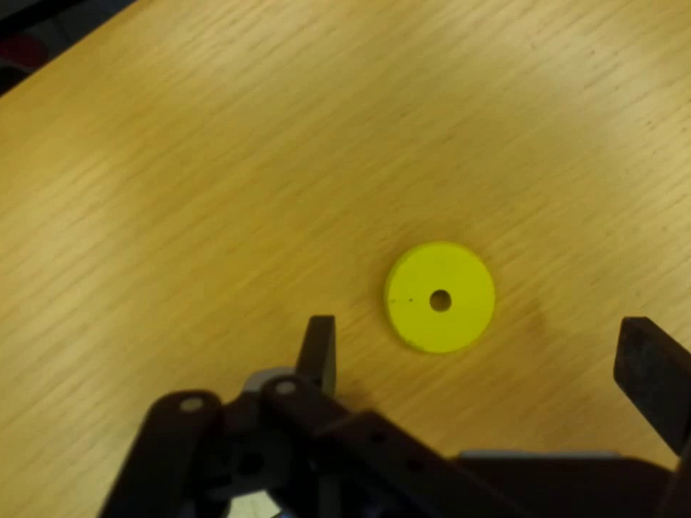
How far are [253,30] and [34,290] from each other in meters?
0.112

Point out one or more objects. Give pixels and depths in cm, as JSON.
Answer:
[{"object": "yellow circle", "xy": [440, 325], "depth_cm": 17.3}]

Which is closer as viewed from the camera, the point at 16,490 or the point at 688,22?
the point at 688,22

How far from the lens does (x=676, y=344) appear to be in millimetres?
130

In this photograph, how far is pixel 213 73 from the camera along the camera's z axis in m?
0.173

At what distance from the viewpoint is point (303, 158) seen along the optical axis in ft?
0.579

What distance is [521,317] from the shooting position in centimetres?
18.3

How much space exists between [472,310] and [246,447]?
0.293 ft

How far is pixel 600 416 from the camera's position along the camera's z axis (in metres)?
0.187

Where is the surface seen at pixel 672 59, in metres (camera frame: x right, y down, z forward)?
(0.110, -0.067, 0.172)

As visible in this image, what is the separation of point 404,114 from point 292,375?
0.098m

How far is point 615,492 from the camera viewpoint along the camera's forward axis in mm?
84

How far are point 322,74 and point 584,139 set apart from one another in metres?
0.091

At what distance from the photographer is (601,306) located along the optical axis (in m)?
0.182

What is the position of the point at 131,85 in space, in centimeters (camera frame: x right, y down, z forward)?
(-6.8, -5.5, 17.4)

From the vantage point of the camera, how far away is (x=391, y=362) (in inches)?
7.29
